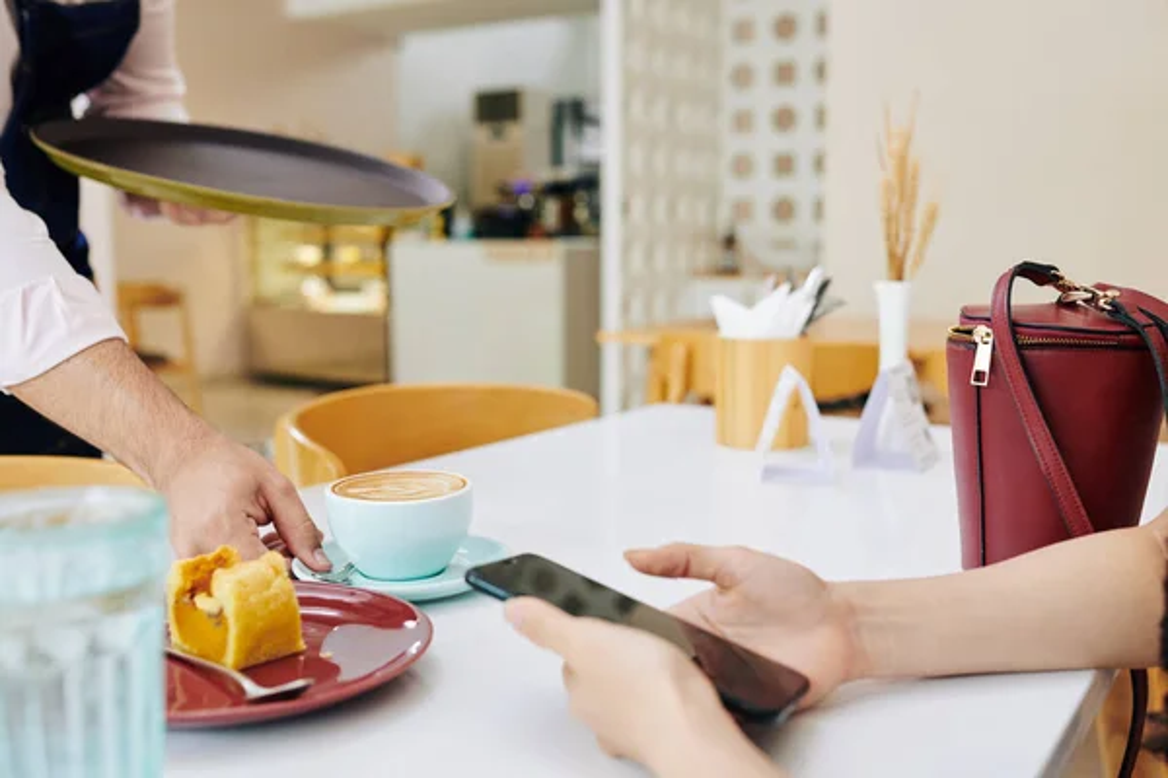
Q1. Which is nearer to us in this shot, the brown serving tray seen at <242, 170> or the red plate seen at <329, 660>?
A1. Going with the red plate.

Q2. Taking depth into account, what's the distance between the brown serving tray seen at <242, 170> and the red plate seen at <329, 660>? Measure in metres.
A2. It comes to 0.638 m.

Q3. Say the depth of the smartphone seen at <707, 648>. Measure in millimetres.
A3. About 809 mm from the camera.

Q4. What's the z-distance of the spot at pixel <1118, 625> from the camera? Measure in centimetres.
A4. About 87.9 cm.

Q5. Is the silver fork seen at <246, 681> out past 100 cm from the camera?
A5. no

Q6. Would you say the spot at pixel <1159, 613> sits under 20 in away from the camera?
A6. no

